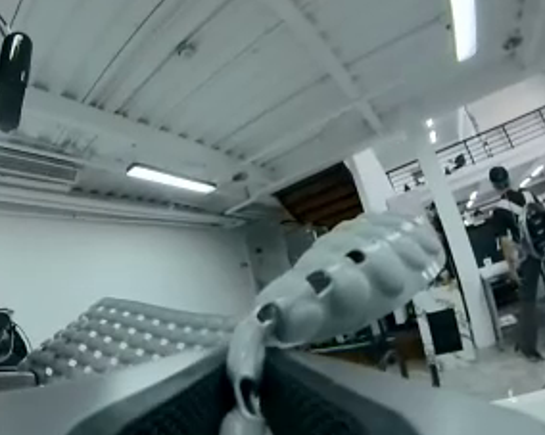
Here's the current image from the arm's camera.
What's the z-distance of point x=405, y=322 from the camera? Use feet. Roughly is fine. Use a full sentence.
The z-distance from the camera to point x=405, y=322 is 12 feet.
Give me the depth of point x=446, y=359. Use feet. Roughly is fine. Use a full sentence.
The scene depth at point x=446, y=359 is 8 feet.
Length of the straight line joining point x=434, y=328 and point x=446, y=359? Use feet. Roughly is fine. Use a full sentence.
The straight-line distance between point x=434, y=328 and point x=446, y=359 is 1 foot.
